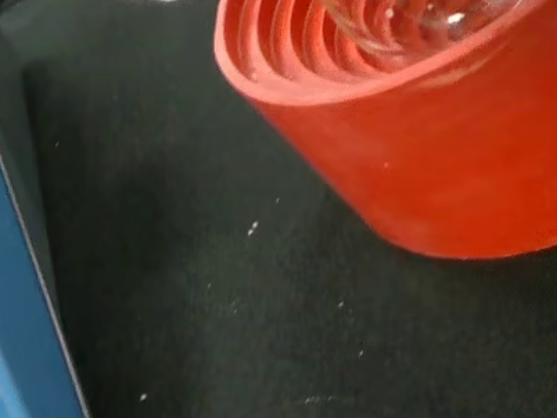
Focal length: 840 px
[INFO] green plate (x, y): Not in the image
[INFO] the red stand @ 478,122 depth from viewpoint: 133 millimetres
